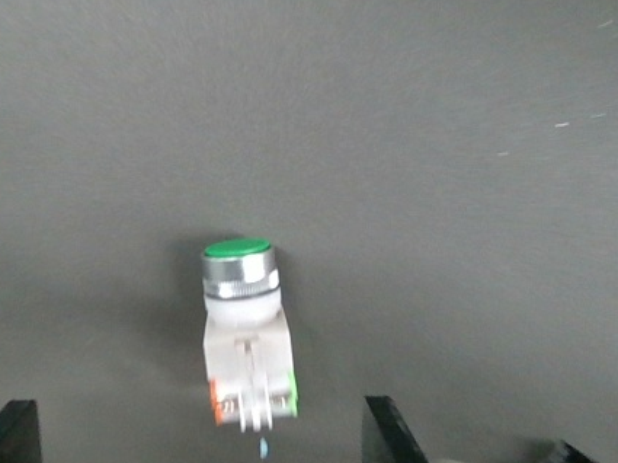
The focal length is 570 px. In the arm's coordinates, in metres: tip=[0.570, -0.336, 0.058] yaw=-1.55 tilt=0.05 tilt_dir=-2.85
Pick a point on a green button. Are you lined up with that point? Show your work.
Green button: at (242, 337)
Where the gripper would land: (207, 389)
Offset right in the image: about 0.012 m
Offset up in the image: about 0.019 m
Image right, in the arm's axes = (cos(yaw), sin(yaw)) = (cos(-1.55), sin(-1.55)) = (0.021, -1.000)
Image up, in the arm's axes = (-sin(yaw), cos(yaw)) = (1.000, 0.021)
Move = offset right * image right + offset up * image up = 0.012 * (0.021, -1.000) + 0.019 * (1.000, 0.021) = (0.019, -0.012) m
Target = tip + move = (0.570, -0.336) + (0.019, -0.012) = (0.589, -0.348) m
Length of the move = sqrt(0.019^2 + (-0.012)^2) = 0.022 m
Lined up (within 0.02 m)? 0.022 >= 0.02, so no
